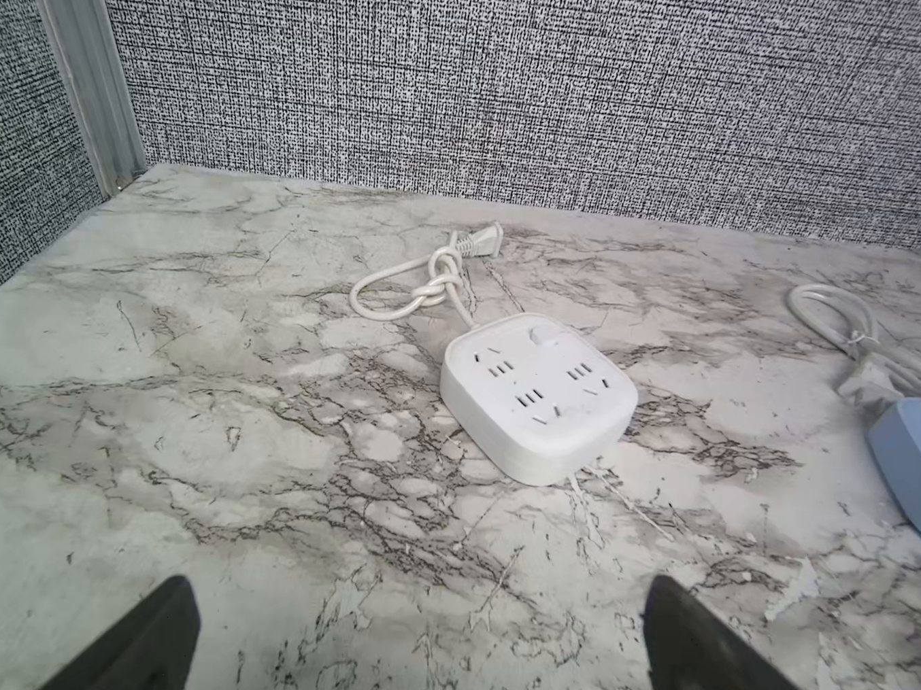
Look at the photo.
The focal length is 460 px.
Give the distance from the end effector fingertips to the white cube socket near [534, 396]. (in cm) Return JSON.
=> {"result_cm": 18.0}
